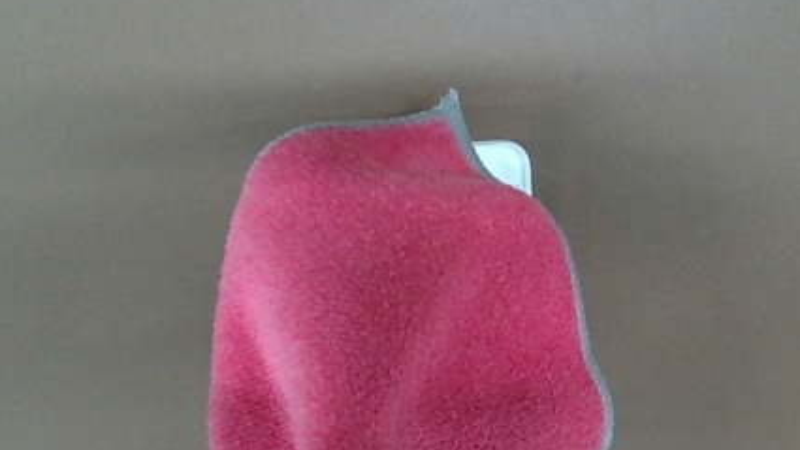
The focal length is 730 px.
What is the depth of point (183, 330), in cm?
34.0
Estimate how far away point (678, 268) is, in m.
0.327
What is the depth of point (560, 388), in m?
0.212
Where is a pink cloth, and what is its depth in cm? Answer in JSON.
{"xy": [409, 400], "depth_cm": 18.1}
